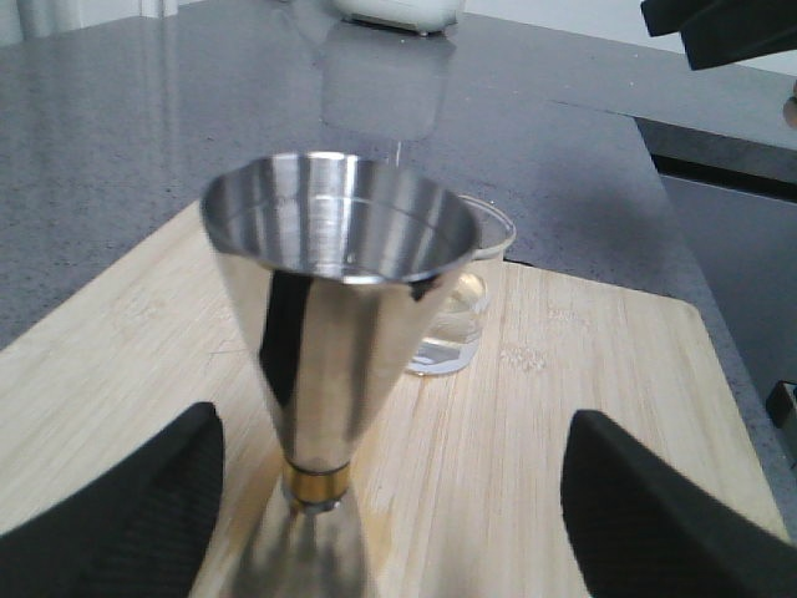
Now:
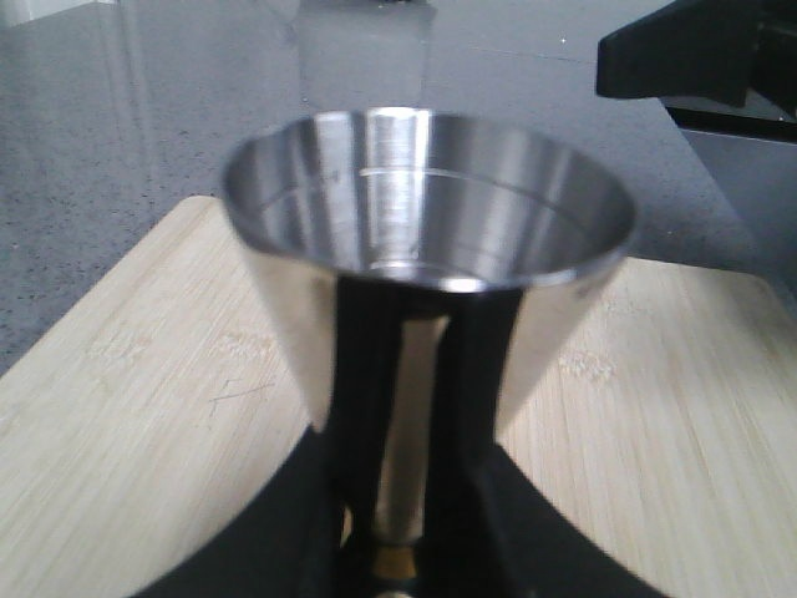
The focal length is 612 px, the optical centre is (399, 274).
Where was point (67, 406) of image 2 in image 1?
[93, 346]
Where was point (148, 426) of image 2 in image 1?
[156, 367]
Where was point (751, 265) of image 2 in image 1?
[696, 297]
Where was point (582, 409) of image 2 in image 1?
[512, 390]
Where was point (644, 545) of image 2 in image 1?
[539, 491]
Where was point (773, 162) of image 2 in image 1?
[758, 214]
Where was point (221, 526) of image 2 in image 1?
hidden
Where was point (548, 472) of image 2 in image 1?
[473, 433]
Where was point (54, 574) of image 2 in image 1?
[74, 462]
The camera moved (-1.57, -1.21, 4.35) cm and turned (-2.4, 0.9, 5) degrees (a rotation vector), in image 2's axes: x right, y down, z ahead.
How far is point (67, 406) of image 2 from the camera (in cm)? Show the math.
Match in image 1: (93, 346)
Lens distortion: small
Corrected for the turn = (93, 346) rotated by (2.4, -0.9, -5) degrees = (89, 347)
Disparity in y = 347 - 406 = -59 px
Pixels from centre = 347 - 274 = 73 px
Depth = (focal length * move down - pixels from centre * move ahead) / disparity = (612 * (-1.21) - 73 * 4.35) / (-59) = (-740.52 - 317.55) / (-59) = -1058.07 / (-59) = 17.9 cm
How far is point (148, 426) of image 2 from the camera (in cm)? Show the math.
Match in image 1: (156, 367)
Lens distortion: small
Corrected for the turn = (156, 367) rotated by (2.4, -0.9, -5) degrees = (154, 363)
Disparity in y = 363 - 426 = -63 px
Pixels from centre = 363 - 274 = 89 px
Depth = (focal length * move down - pixels from centre * move ahead) / disparity = (612 * (-1.21) - 89 * 4.35) / (-63) = (-740.52 - 387.15) / (-63) = -1127.67 / (-63) = 17.9 cm
